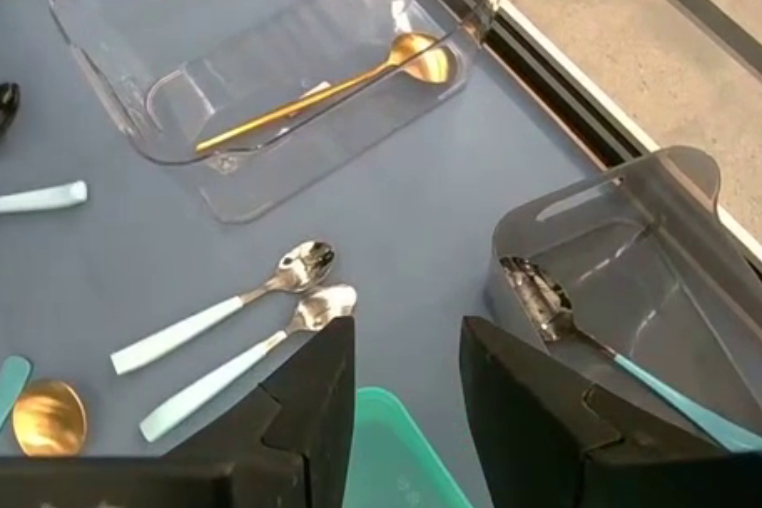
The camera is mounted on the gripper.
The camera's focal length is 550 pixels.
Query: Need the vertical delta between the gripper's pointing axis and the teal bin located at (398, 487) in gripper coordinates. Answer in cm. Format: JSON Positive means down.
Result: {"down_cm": 18.7}
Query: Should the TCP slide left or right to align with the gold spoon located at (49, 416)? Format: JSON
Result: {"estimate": "left"}
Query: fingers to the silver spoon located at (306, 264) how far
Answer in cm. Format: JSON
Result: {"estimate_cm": 25.8}
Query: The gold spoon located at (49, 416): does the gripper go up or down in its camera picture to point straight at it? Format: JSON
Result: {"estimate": "down"}
